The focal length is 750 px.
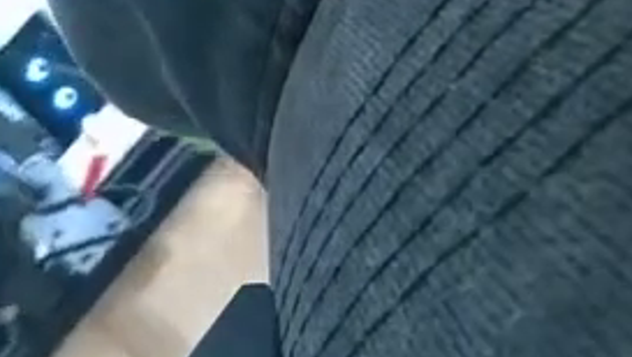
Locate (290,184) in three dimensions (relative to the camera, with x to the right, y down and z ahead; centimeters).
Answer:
(-0.3, 0.1, 9.3)

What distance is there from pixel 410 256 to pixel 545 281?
1.3cm

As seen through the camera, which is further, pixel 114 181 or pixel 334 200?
pixel 114 181

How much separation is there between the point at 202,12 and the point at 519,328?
0.242 feet

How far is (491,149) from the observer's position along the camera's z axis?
0.068 metres

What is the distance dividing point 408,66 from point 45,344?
50.7 centimetres

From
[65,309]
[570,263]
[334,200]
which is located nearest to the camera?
[570,263]

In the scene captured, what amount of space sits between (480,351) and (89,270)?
0.509 metres

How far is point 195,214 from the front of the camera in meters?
0.551

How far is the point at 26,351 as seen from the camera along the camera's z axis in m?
0.516

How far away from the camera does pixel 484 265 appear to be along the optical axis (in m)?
0.065

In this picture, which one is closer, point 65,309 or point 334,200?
point 334,200

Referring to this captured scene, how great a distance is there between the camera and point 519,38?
6.9cm

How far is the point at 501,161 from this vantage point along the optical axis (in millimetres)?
67

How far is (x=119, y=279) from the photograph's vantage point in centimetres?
54.6

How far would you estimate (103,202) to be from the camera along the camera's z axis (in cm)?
57.5

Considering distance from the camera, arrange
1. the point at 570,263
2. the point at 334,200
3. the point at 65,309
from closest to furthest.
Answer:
the point at 570,263, the point at 334,200, the point at 65,309

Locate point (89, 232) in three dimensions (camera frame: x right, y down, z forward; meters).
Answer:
(-0.172, 0.041, 0.553)

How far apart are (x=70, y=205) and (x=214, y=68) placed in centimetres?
48.9

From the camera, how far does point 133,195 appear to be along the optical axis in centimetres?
57.5

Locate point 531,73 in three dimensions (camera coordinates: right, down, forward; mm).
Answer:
(18, -9, 67)
